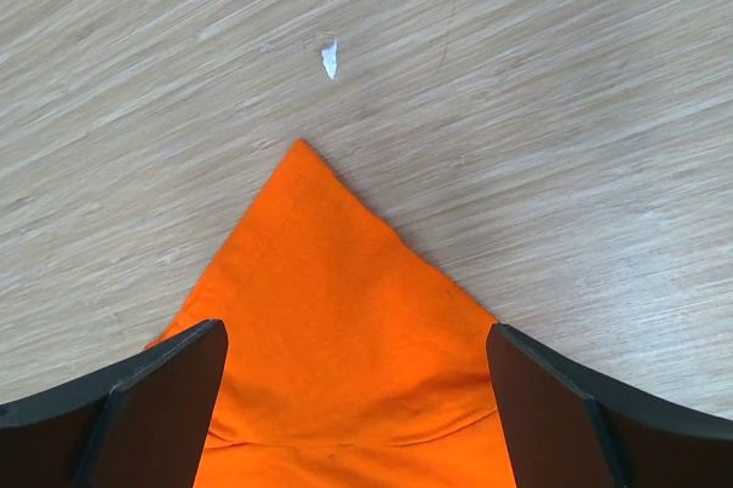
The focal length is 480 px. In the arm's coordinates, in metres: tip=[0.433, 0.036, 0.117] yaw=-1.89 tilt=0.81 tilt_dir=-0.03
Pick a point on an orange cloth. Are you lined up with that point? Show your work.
Orange cloth: at (355, 451)
Where the gripper would land if lowered vertically: (411, 291)
Gap right in the picture ~ -0.032 m
Gap up in the picture ~ -0.092 m
Picture right, in the arm's axes = (cos(yaw), sin(yaw)) = (cos(-1.89), sin(-1.89)) = (-0.314, -0.949)
Picture up, in the arm's axes = (-sin(yaw), cos(yaw)) = (0.949, -0.314)
Move = gap right * picture right + gap up * picture up = -0.032 * (-0.314, -0.949) + (-0.092) * (0.949, -0.314) = (-0.077, 0.059) m
Goal = tip + move = (0.433, 0.036) + (-0.077, 0.059) = (0.356, 0.095) m
Length of the move = sqrt((-0.077)**2 + 0.059**2) = 0.097 m
Lined up (within 0.02 m)? 0.097 >= 0.02, so no
